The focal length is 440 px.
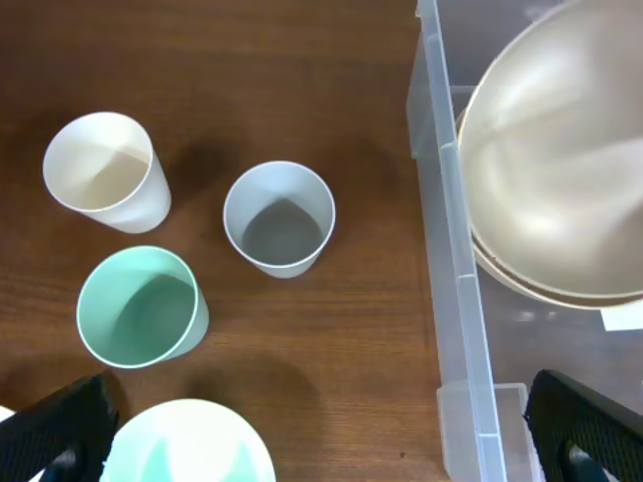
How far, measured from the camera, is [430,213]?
362 mm

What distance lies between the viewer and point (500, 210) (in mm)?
334

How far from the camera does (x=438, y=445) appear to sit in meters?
0.33

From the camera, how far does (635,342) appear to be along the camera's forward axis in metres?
0.36

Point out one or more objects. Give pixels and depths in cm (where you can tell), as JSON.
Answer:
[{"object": "white cup", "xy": [102, 169], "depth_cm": 35.6}, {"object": "mint cup", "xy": [141, 307], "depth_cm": 34.8}, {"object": "grey cup", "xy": [279, 218], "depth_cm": 37.8}, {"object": "container", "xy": [452, 268]}]

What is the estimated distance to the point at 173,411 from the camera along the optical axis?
30.4 centimetres

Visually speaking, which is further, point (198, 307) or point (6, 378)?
point (6, 378)

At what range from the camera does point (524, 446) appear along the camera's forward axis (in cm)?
33.5

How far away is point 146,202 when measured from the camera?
1.078 ft

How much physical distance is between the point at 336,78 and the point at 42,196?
0.971 ft

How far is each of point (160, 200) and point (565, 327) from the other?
352 millimetres

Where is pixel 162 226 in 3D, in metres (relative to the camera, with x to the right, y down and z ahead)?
(-0.139, -0.012, 0.382)

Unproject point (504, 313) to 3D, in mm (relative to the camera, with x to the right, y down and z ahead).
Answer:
(155, 62, 366)

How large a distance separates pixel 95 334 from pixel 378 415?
0.702 feet

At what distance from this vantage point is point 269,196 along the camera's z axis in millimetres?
348

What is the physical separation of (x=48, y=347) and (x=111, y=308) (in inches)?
3.31

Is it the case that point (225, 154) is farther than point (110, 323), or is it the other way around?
point (225, 154)

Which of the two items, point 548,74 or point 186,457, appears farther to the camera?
point 186,457
